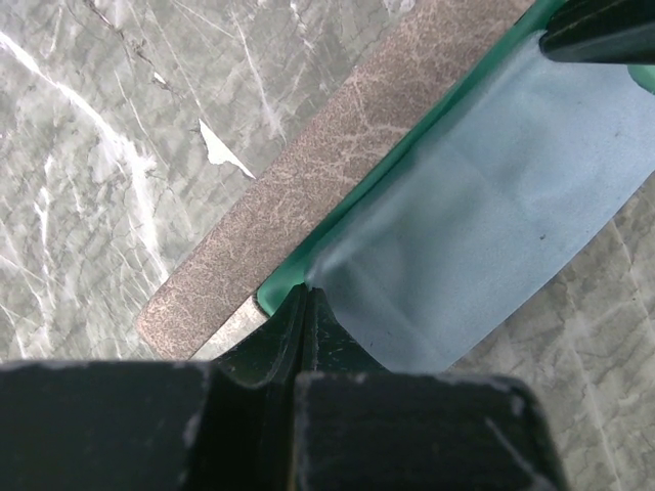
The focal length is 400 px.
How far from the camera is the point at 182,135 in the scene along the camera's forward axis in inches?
6.92

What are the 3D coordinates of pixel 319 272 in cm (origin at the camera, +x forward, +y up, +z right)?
(14.7, -0.9, -0.2)

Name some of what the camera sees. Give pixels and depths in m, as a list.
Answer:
- cloth (491,205): 0.141 m

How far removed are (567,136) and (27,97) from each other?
9.06 inches

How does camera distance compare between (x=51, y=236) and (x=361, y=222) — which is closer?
(x=361, y=222)

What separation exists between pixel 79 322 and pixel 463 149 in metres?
0.190

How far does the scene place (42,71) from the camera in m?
0.183

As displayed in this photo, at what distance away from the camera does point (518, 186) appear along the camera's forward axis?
139 mm

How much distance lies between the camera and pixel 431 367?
0.153 meters

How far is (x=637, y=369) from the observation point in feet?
0.510

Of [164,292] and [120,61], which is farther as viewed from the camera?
[120,61]

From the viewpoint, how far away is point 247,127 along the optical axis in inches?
6.73

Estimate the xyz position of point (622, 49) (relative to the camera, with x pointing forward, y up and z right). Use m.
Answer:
(0.097, 0.048, 0.072)

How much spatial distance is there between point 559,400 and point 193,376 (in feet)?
0.569

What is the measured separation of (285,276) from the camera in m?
0.154

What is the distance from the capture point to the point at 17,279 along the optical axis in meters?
0.197

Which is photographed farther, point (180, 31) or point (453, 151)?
point (180, 31)

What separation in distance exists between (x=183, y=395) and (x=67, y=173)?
0.640ft
